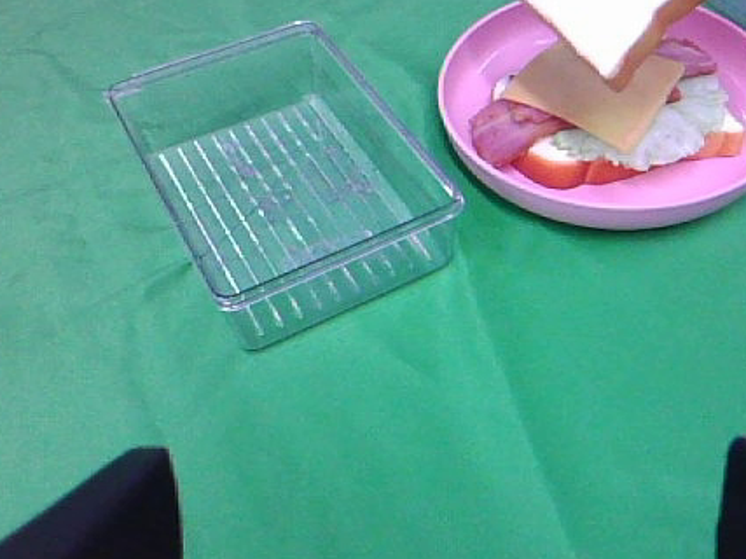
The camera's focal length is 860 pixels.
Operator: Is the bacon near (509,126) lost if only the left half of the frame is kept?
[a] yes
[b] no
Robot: a
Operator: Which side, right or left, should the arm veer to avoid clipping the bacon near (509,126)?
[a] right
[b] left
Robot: b
